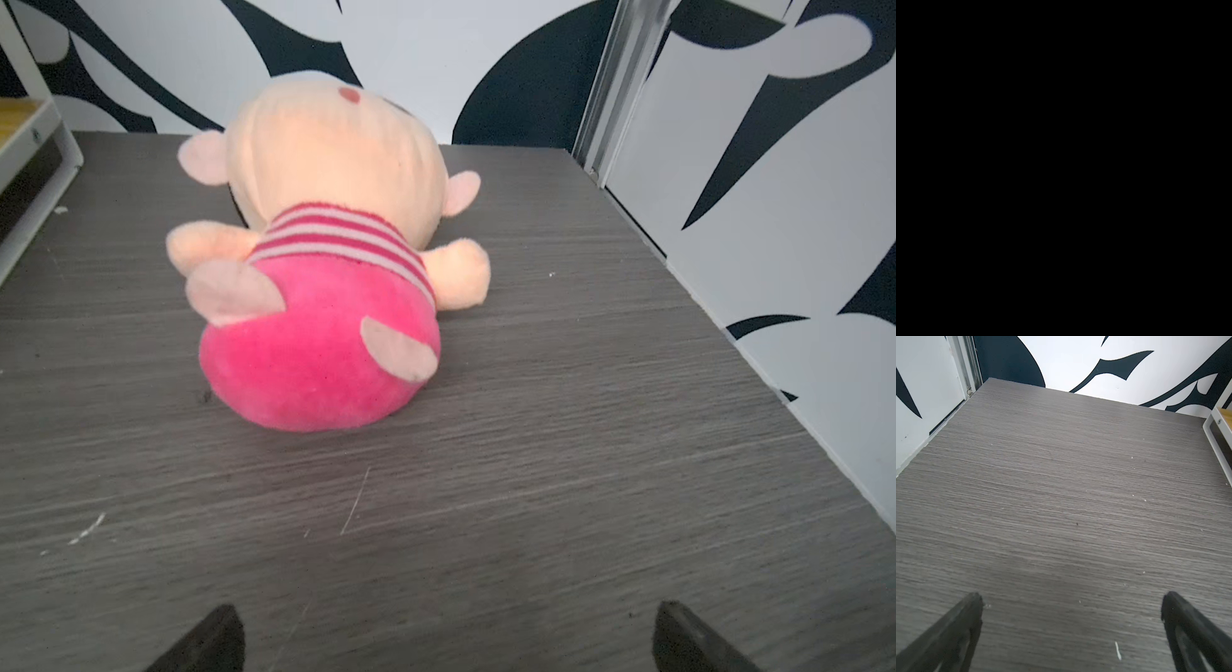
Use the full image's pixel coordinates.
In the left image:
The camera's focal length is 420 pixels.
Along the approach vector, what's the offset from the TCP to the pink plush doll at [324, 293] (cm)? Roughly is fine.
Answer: 8 centimetres
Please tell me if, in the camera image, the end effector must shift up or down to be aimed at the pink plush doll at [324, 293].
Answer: up
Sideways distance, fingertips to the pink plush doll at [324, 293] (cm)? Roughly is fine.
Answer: 4 centimetres to the left
